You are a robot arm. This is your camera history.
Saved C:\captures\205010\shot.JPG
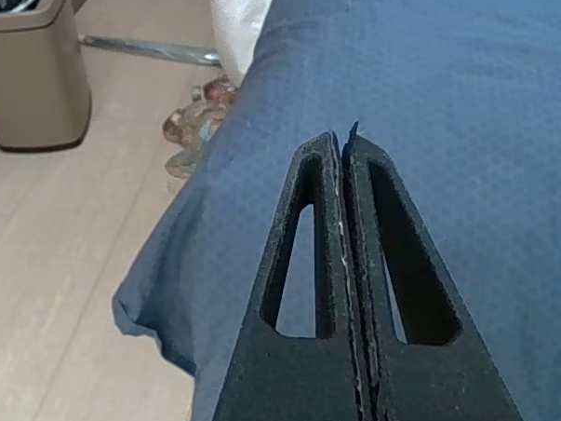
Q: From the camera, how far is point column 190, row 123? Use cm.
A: ~135.8 cm.
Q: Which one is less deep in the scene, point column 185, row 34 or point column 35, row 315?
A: Point column 35, row 315.
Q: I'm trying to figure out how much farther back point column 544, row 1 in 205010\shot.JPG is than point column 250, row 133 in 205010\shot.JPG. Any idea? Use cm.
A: ~9.9 cm.
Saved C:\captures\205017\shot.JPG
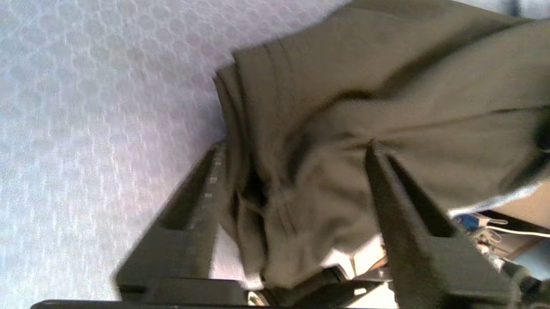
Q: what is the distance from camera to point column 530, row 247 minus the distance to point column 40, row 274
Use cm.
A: ~102.3 cm.
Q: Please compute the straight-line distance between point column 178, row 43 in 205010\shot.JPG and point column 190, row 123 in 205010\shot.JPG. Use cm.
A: ~32.0 cm.
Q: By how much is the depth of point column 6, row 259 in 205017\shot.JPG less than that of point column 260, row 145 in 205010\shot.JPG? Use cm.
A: 21.6 cm.
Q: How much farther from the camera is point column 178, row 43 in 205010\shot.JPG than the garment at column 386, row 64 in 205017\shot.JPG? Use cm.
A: 140.1 cm.
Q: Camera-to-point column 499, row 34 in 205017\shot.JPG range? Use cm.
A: ~19.7 cm.
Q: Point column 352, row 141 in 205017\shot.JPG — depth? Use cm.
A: ~15.0 cm.
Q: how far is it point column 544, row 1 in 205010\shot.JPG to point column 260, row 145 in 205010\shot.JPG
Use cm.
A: ~25.9 cm.
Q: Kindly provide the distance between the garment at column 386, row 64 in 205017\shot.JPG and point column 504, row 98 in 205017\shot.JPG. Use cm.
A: ~13.8 cm.
